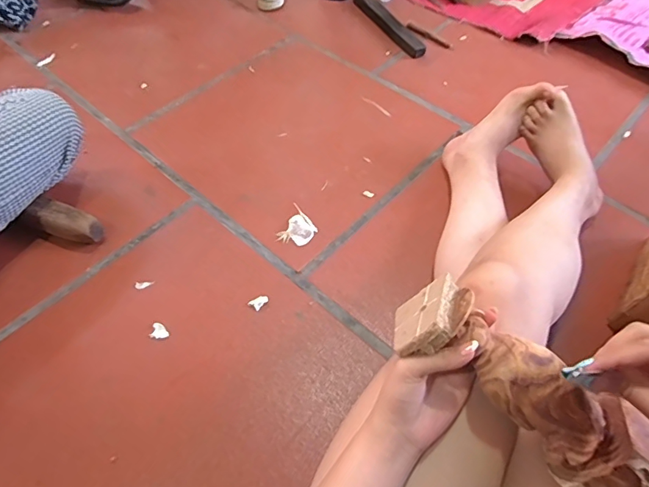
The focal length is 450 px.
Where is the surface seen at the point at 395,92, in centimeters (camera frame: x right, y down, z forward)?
(16.3, -34.7, 102.7)

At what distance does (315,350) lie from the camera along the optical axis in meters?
0.659

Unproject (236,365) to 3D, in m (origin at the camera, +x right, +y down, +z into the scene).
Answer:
(-0.126, 0.174, 0.637)

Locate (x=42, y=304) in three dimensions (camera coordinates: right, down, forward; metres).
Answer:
(-0.446, 0.096, 0.704)

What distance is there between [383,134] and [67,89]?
0.746 m

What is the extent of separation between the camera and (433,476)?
1.324 feet

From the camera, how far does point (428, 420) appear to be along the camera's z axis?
1.301 feet

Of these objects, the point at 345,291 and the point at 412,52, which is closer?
the point at 345,291

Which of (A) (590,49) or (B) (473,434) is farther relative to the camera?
(A) (590,49)

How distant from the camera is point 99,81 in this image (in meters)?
1.044

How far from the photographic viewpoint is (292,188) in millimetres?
834

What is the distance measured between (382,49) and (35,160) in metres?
0.820

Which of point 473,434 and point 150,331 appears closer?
point 473,434

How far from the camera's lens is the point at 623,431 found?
0.392m

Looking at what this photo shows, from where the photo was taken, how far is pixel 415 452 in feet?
1.288

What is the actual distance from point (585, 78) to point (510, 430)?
990 millimetres

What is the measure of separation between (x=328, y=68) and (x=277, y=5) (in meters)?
0.312

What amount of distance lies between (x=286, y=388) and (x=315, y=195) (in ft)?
1.175

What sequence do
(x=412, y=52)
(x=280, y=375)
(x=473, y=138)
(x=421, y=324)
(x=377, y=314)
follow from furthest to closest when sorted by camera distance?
1. (x=412, y=52)
2. (x=473, y=138)
3. (x=377, y=314)
4. (x=280, y=375)
5. (x=421, y=324)

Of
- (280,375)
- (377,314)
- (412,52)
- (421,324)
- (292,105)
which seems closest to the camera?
(421,324)

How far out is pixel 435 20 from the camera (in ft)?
3.957

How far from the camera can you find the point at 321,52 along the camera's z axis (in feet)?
3.623

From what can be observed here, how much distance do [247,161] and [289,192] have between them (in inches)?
4.49
